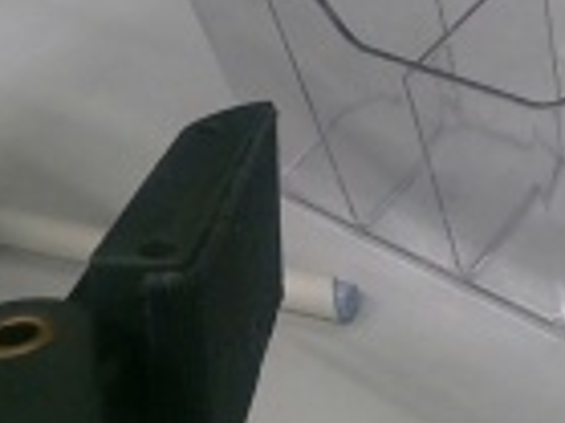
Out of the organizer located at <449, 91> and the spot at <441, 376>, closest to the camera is the organizer located at <449, 91>.
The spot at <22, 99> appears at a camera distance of 399 mm.
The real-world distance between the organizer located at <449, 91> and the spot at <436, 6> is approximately 85 mm.
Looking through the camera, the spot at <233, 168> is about 87 mm away.
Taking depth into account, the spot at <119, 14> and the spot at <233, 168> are 358 mm apart.
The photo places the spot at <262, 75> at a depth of 252 mm.
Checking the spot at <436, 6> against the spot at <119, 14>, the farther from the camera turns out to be the spot at <119, 14>.
